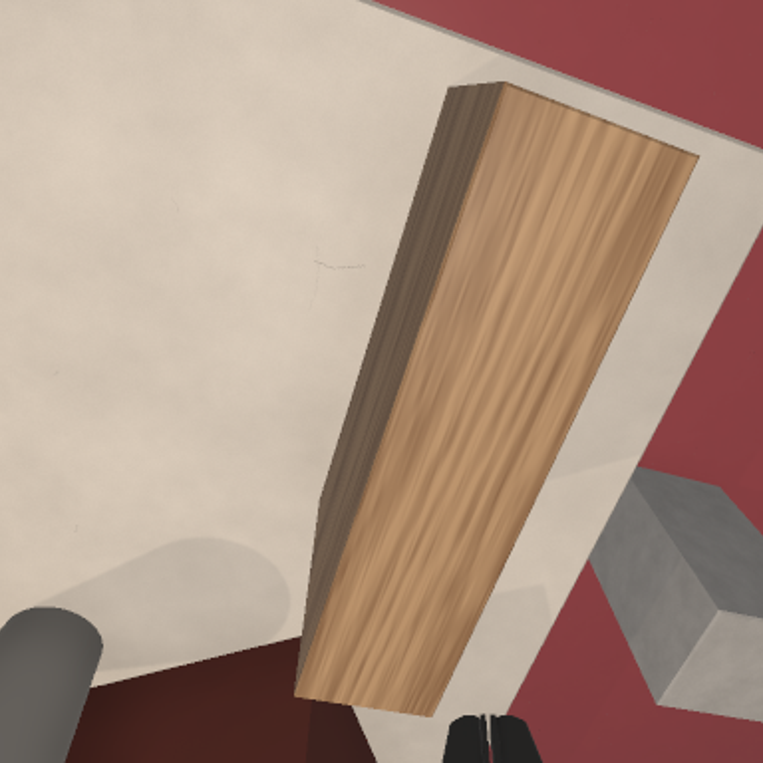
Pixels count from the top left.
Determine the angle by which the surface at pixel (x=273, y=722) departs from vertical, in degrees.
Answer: 0
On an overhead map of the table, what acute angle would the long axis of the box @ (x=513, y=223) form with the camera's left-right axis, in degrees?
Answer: 73
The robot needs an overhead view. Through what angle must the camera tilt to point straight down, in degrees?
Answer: 25
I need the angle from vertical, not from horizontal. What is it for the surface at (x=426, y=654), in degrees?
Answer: 90
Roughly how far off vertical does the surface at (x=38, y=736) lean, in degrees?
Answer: 6
